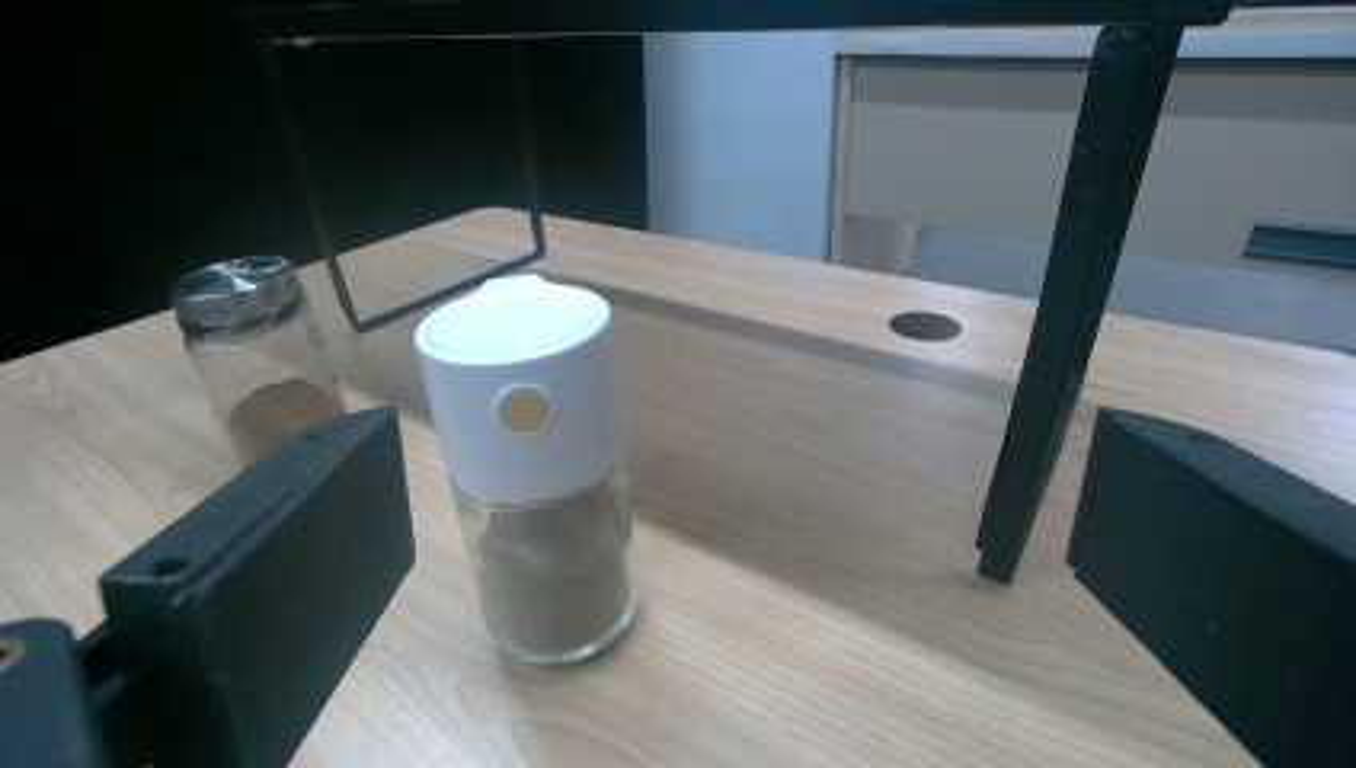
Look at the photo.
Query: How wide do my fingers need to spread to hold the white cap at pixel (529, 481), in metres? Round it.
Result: Roughly 0.07 m.
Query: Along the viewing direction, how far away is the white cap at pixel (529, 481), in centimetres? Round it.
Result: Roughly 27 cm.
